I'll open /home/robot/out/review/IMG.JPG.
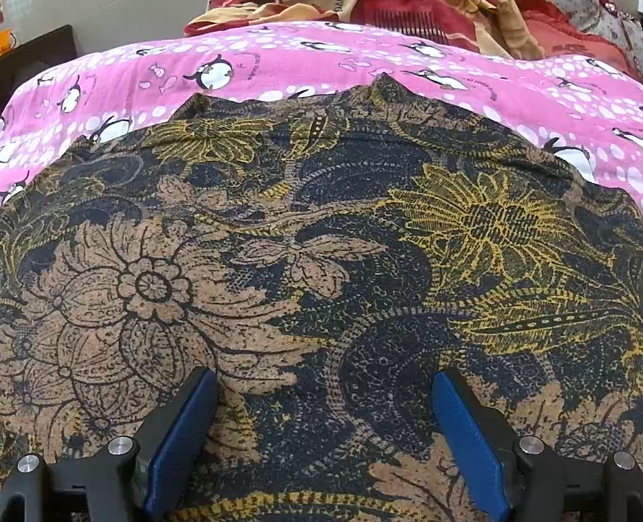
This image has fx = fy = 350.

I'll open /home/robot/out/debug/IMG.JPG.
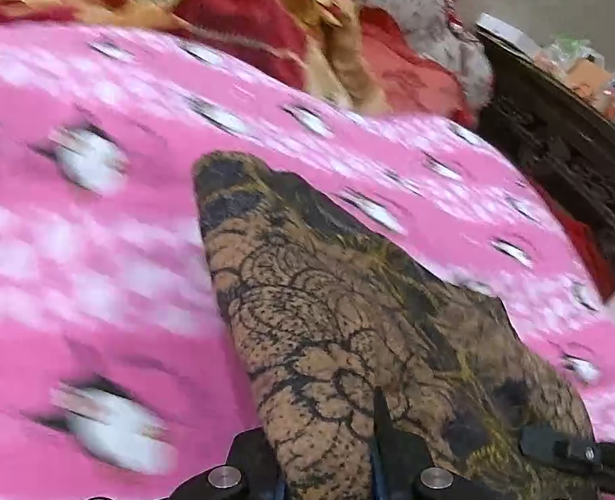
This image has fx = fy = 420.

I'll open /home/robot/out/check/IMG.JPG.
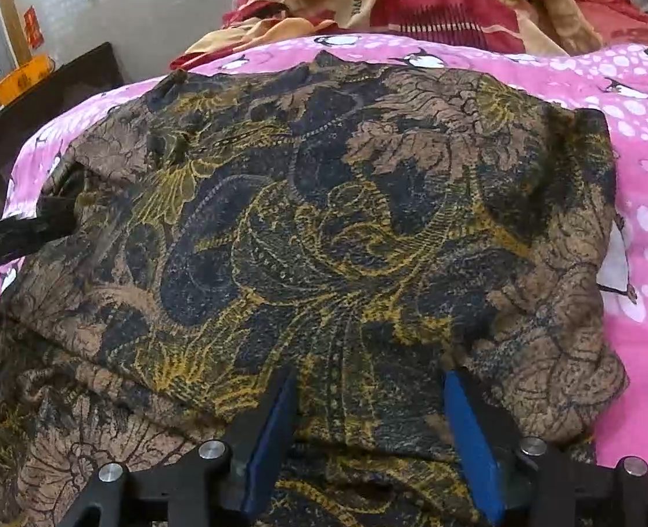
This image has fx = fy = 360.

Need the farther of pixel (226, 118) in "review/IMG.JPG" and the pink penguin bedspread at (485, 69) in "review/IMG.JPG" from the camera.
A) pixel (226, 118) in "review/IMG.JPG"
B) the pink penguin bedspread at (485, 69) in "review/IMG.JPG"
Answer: B
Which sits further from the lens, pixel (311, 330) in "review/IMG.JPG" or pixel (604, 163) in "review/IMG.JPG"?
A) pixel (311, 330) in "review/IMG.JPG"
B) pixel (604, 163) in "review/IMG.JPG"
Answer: B
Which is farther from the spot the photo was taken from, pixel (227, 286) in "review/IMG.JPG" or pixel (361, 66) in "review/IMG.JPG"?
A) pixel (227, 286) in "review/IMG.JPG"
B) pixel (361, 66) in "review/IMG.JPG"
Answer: B
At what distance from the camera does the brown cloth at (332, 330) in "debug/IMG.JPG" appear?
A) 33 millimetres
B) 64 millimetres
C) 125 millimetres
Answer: C
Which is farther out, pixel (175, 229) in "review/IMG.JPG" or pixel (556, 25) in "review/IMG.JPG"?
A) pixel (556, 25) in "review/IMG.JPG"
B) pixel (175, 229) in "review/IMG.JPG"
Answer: A
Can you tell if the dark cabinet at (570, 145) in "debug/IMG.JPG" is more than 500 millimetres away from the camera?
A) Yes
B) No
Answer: A
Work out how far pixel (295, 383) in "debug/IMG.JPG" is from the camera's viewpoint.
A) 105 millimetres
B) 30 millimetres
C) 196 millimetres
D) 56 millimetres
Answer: A
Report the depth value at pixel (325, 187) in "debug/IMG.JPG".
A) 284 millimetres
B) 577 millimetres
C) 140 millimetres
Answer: A
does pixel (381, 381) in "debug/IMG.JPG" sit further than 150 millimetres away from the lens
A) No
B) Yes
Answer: A
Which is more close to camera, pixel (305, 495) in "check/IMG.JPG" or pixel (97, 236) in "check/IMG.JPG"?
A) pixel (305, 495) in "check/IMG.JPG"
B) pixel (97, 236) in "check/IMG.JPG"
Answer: A
